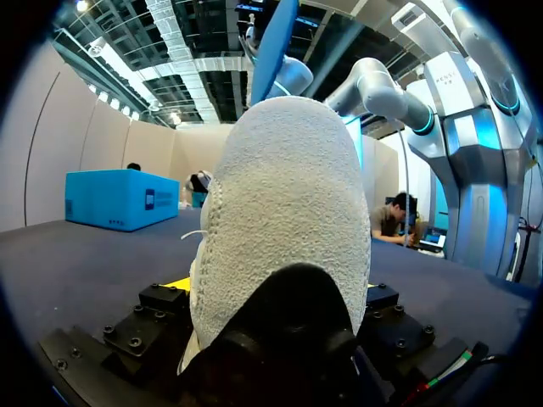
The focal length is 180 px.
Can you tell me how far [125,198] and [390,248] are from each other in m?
0.612

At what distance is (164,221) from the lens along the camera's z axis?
0.499 meters

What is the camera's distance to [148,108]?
4.783 metres

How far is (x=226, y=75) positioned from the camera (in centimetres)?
426.7

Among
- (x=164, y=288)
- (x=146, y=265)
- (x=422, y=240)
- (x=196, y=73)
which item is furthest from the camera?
(x=196, y=73)

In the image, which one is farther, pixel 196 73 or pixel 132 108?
pixel 132 108

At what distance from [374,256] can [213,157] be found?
2434 millimetres

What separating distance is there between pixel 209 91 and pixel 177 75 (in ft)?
4.251

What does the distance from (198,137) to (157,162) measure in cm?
71.5

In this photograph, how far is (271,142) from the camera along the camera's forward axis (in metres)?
0.060

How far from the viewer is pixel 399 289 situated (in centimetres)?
15.1

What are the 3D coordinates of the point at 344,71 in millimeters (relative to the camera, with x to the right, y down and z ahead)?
(2145, -3954, 3762)

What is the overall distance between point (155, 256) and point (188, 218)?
444 millimetres

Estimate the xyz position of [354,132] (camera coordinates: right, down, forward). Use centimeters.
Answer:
(87.3, -78.1, 160.2)

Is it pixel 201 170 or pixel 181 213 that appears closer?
pixel 181 213

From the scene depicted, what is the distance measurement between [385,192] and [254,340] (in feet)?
9.377

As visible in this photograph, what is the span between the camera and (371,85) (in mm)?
342

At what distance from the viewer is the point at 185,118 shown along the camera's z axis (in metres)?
5.784

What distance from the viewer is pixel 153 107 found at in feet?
15.797

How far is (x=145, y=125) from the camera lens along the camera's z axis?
192.7cm

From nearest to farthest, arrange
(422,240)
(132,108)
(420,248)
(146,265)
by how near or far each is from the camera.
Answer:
(146,265)
(420,248)
(422,240)
(132,108)

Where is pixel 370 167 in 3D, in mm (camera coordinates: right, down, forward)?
(1411, -569, 2204)

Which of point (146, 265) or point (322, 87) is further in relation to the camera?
point (322, 87)
